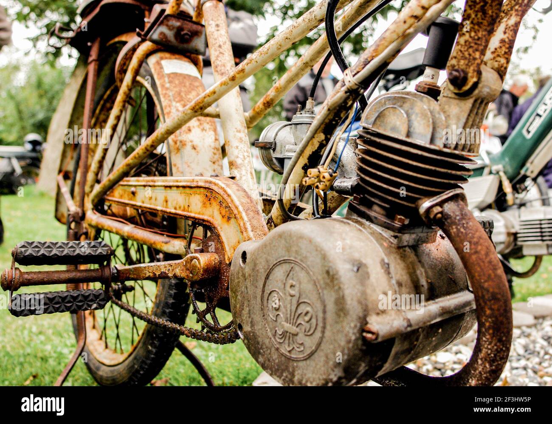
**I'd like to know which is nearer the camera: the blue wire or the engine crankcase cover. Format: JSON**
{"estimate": "engine crankcase cover"}

